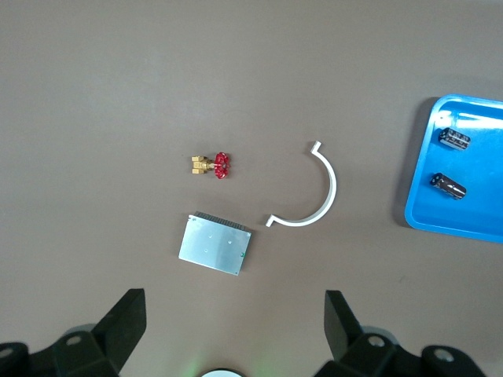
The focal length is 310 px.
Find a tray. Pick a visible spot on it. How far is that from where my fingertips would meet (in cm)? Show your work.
Where the fingertips would meet: at (234, 306), depth: about 16.4 cm
Tray: at (481, 205), depth: about 61.7 cm
Forward = object depth - fingertip depth = 61.7 - 16.4 = 45.3 cm
Right of the fingertips: about 47.5 cm
Down from the fingertips: about -3.5 cm
Distance = sqrt(forward^2 + right^2 + down^2) = sqrt(45.3^2 + 47.5^2 + (-3.5)^2) = 65.7 cm
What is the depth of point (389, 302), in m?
0.669
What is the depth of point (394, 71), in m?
0.581
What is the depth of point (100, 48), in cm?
59.5
